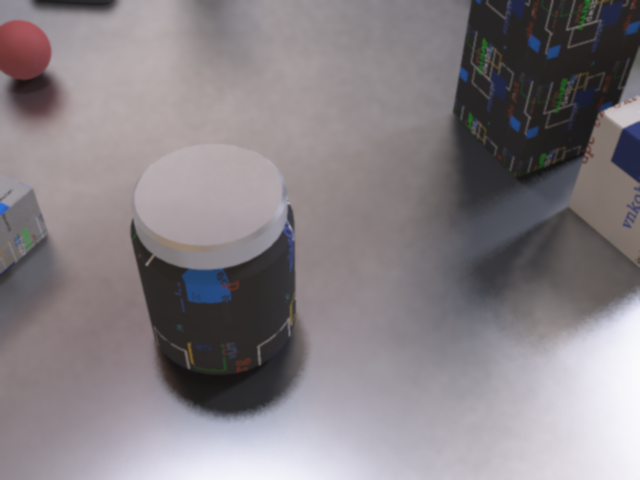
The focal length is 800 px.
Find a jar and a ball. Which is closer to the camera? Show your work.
Jar: pixel (216, 257), depth ≈ 33.5 cm
Ball: pixel (23, 49), depth ≈ 53.9 cm
Comparison: 33.5 < 53.9
Closer: jar
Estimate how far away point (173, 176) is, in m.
0.360
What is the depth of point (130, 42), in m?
0.600
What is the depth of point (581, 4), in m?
0.421
